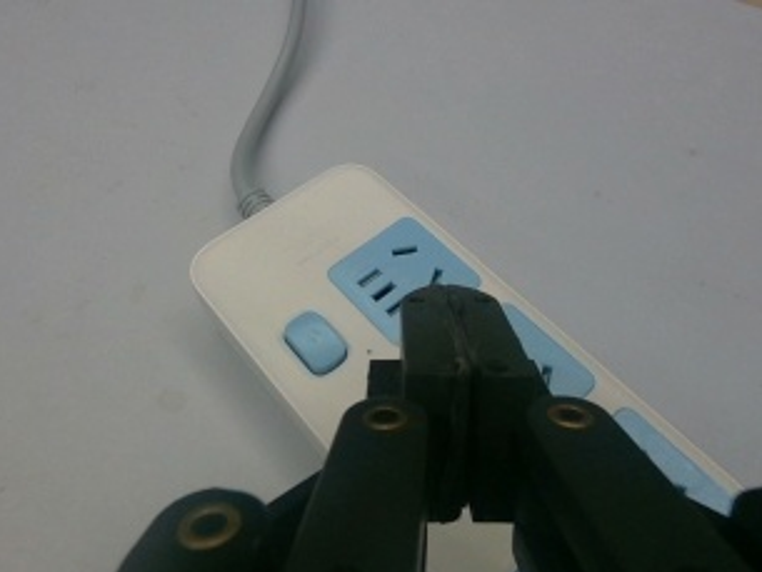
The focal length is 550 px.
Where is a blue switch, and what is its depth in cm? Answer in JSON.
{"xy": [313, 340], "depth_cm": 14.9}
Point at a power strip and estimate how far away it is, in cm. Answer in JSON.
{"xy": [303, 278], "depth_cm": 16.1}
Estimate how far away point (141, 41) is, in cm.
27.0
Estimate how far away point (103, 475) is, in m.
0.159
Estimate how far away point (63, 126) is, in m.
0.237
